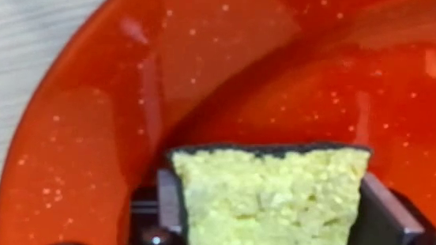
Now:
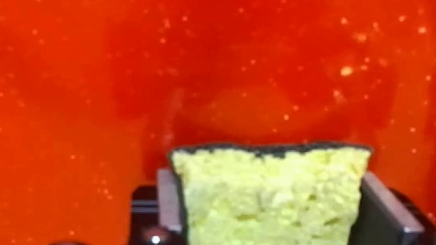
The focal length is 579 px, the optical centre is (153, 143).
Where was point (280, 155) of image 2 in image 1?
moved
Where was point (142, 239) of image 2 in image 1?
on the gripper
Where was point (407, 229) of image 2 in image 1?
on the gripper
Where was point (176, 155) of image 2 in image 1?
moved
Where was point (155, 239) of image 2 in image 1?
on the gripper
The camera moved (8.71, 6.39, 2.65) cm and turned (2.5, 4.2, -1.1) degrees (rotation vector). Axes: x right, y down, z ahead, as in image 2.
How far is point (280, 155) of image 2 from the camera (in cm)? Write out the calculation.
In image 1: it moved, so can't triangulate
Depth ≈ 14.7 cm
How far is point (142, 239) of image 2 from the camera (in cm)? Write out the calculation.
In image 1: it moves with the camera, so can't triangulate
Depth ≈ 12.6 cm
